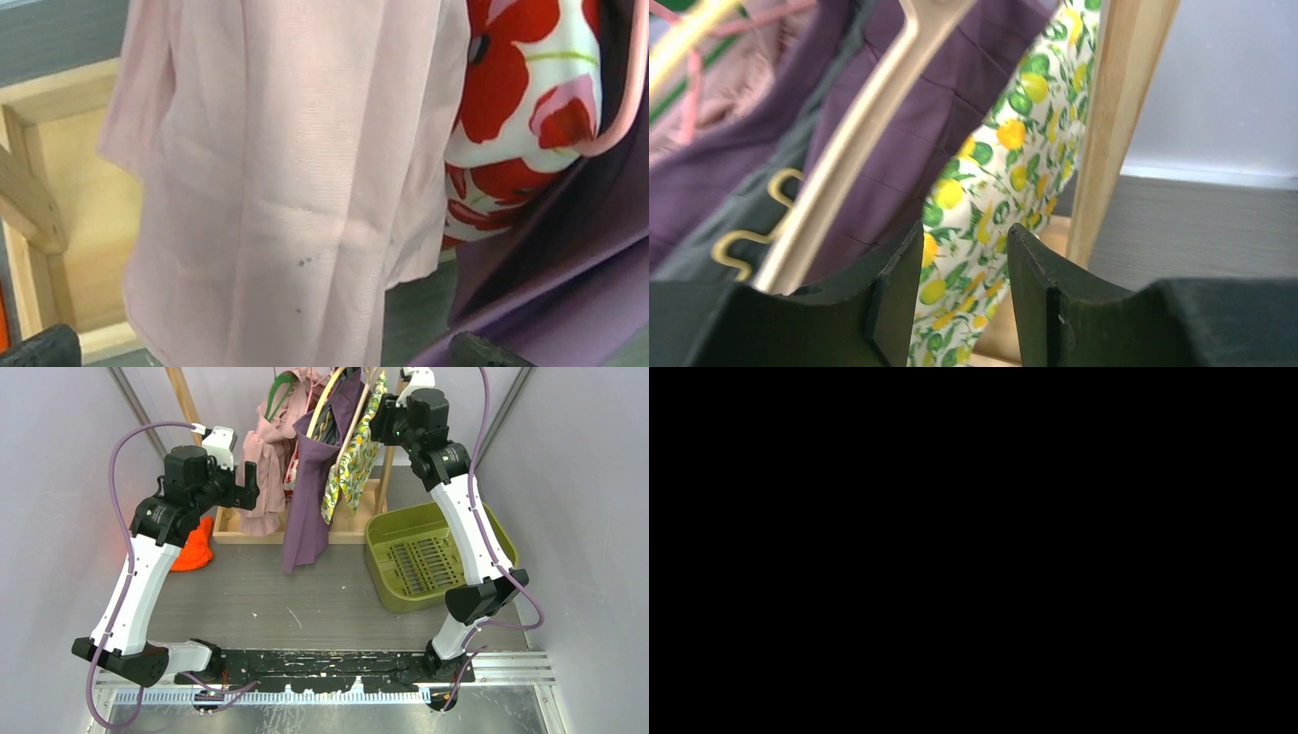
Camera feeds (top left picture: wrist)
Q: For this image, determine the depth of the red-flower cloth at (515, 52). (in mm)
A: 208
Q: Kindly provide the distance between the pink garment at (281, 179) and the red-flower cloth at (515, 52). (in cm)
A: 11.2
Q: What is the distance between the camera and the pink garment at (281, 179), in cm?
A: 13.0
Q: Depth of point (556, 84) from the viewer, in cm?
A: 19.8
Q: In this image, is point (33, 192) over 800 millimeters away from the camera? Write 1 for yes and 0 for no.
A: 0
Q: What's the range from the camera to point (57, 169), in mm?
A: 525
